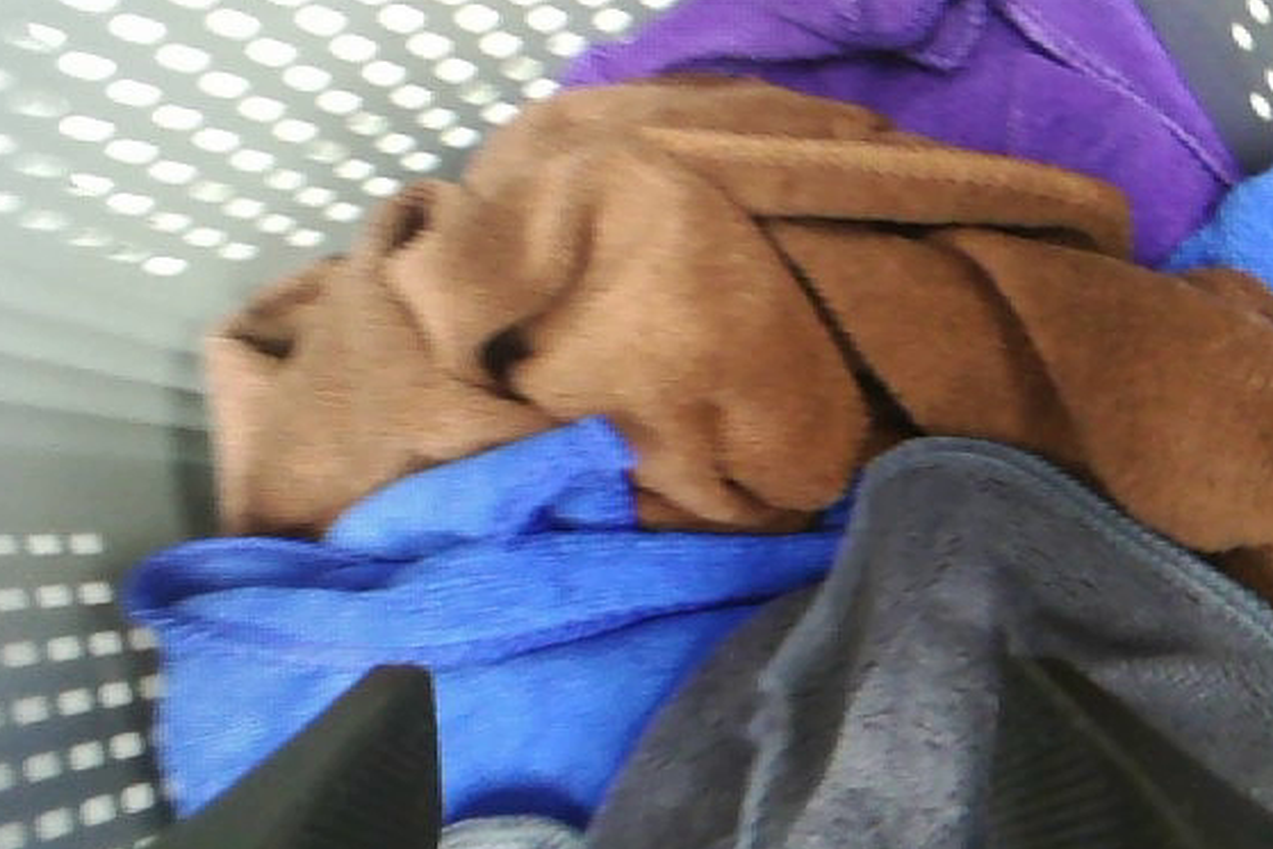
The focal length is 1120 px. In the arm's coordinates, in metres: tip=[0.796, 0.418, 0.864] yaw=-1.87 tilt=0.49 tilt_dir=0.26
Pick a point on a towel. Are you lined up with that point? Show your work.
Towel: pixel (966, 611)
Where the gripper would land: (751, 708)
Offset right in the image ~ 0.024 m
Offset up in the image ~ 0.007 m
Image right, in the arm's axes = (cos(yaw), sin(yaw)) = (cos(-1.87), sin(-1.87)) = (-0.295, -0.956)
Image up, in the arm's axes = (-sin(yaw), cos(yaw)) = (0.956, -0.295)
Move = offset right * image right + offset up * image up = 0.024 * (-0.295, -0.956) + 0.007 * (0.956, -0.295) = (0.000, -0.025) m
Goal = tip + move = (0.796, 0.418) + (0.000, -0.025) = (0.796, 0.393) m
Distance to move = sqrt(0.000**2 + (-0.025)**2) = 0.025 m
Lined up (within 0.02 m)? 0.025 >= 0.02, so no
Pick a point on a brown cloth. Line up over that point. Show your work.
Brown cloth: pixel (738, 317)
Where the gripper would land: (751, 708)
Offset right in the image ~ -0.012 m
Offset up in the image ~ 0.056 m
Image right, in the arm's axes = (cos(yaw), sin(yaw)) = (cos(-1.87), sin(-1.87)) = (-0.295, -0.956)
Image up, in the arm's axes = (-sin(yaw), cos(yaw)) = (0.956, -0.295)
Move = offset right * image right + offset up * image up = -0.012 * (-0.295, -0.956) + 0.056 * (0.956, -0.295) = (0.057, -0.005) m
Goal = tip + move = (0.796, 0.418) + (0.057, -0.005) = (0.853, 0.413) m
Distance to move = sqrt(0.057**2 + (-0.005)**2) = 0.057 m
Already lined up (within 0.02 m)? 0.057 >= 0.02, so no
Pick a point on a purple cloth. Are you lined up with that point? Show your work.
Purple cloth: pixel (1012, 67)
Where the gripper would land: (751, 708)
Offset right in the image ~ 0.031 m
Offset up in the image ~ 0.114 m
Image right, in the arm's axes = (cos(yaw), sin(yaw)) = (cos(-1.87), sin(-1.87)) = (-0.295, -0.956)
Image up, in the arm's axes = (-sin(yaw), cos(yaw)) = (0.956, -0.295)
Move = offset right * image right + offset up * image up = 0.031 * (-0.295, -0.956) + 0.114 * (0.956, -0.295) = (0.100, -0.063) m
Goal = tip + move = (0.796, 0.418) + (0.100, -0.063) = (0.896, 0.355) m
Distance to move = sqrt(0.100**2 + (-0.063)**2) = 0.118 m
Lined up (within 0.02 m)? 0.118 >= 0.02, so no
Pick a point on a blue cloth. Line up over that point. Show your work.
Blue cloth: pixel (445, 611)
Where the gripper would land: (751, 708)
Offset right in the image ~ -0.062 m
Offset up in the image ~ 0.006 m
Image right, in the arm's axes = (cos(yaw), sin(yaw)) = (cos(-1.87), sin(-1.87)) = (-0.295, -0.956)
Image up, in the arm's axes = (-sin(yaw), cos(yaw)) = (0.956, -0.295)
Move = offset right * image right + offset up * image up = -0.062 * (-0.295, -0.956) + 0.006 * (0.956, -0.295) = (0.024, 0.058) m
Goal = tip + move = (0.796, 0.418) + (0.024, 0.058) = (0.820, 0.476) m
Distance to move = sqrt(0.024**2 + 0.058**2) = 0.063 m
Already lined up (within 0.02 m)? 0.063 >= 0.02, so no
